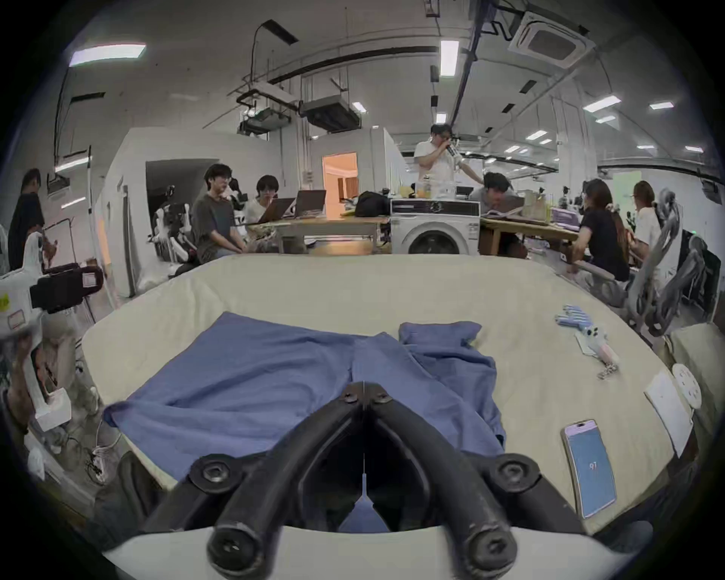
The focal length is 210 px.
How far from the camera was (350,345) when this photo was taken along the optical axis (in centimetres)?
39.1

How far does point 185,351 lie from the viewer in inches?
14.13

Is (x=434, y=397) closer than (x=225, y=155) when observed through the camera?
Yes

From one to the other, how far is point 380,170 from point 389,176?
431 millimetres

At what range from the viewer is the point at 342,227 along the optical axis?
1.306 m

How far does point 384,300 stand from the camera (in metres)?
0.587

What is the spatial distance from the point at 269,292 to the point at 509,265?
1.028 metres

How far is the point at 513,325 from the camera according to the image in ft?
1.369

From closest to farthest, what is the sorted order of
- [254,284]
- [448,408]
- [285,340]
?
1. [448,408]
2. [285,340]
3. [254,284]

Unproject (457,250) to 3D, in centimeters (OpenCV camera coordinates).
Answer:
(62.8, -26.8, 132.3)

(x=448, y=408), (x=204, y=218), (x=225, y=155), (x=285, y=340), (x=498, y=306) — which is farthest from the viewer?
(x=225, y=155)

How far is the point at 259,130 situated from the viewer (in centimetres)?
453.4

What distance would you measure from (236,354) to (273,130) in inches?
273.92

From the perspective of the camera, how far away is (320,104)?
3787 mm

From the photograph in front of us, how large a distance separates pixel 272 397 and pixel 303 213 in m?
1.474

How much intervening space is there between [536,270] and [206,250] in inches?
85.85

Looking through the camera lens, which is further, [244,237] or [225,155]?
[225,155]

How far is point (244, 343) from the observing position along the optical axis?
1.301 feet

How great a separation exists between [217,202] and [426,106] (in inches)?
319.70

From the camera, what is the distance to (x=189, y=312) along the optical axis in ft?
1.791

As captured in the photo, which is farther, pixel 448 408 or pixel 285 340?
pixel 285 340

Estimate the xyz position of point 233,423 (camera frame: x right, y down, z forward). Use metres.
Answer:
(-0.179, 0.184, 0.226)

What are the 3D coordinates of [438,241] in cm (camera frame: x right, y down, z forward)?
(50.4, -32.6, 134.9)
